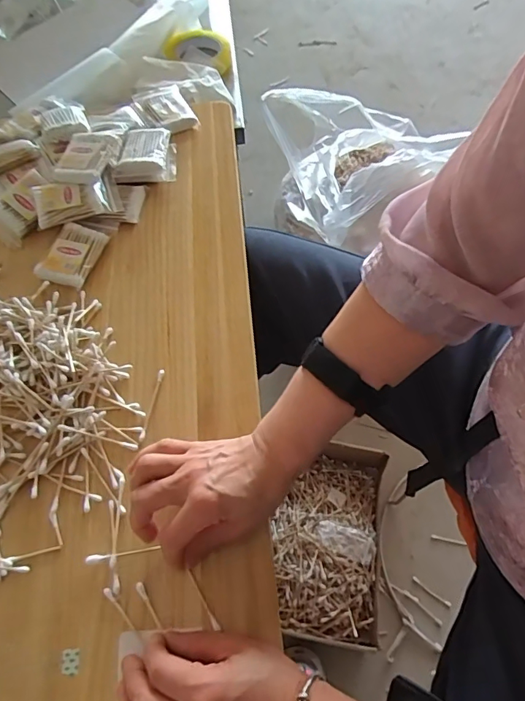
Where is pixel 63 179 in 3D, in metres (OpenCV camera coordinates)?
(-0.230, -0.198, 0.551)

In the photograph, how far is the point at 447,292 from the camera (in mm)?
318

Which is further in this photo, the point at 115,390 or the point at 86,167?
the point at 86,167

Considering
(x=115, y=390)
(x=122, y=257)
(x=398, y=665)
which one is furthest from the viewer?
(x=398, y=665)

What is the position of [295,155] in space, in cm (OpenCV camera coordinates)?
(7.3, -42.7, 104.5)

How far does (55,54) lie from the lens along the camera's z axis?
0.858 meters

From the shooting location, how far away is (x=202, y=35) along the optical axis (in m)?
0.824

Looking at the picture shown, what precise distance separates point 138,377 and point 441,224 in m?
0.306

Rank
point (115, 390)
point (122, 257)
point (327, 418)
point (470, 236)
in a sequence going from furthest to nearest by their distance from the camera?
1. point (122, 257)
2. point (115, 390)
3. point (327, 418)
4. point (470, 236)

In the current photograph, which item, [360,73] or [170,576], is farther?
[360,73]

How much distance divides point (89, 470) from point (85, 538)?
0.058m

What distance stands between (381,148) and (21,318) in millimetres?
903

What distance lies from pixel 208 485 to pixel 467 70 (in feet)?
5.126

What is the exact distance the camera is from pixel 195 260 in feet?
1.783

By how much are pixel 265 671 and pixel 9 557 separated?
22.9 centimetres

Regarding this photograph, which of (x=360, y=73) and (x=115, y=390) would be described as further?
(x=360, y=73)

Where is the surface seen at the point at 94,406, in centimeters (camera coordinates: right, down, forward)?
(-16.1, 5.4, 45.6)

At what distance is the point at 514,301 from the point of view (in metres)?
0.335

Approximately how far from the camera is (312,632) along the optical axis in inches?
29.94

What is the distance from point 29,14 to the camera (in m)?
0.836

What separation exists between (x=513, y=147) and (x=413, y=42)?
5.028 ft

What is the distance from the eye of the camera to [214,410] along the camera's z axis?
462 millimetres

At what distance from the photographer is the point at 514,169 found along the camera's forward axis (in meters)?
0.258
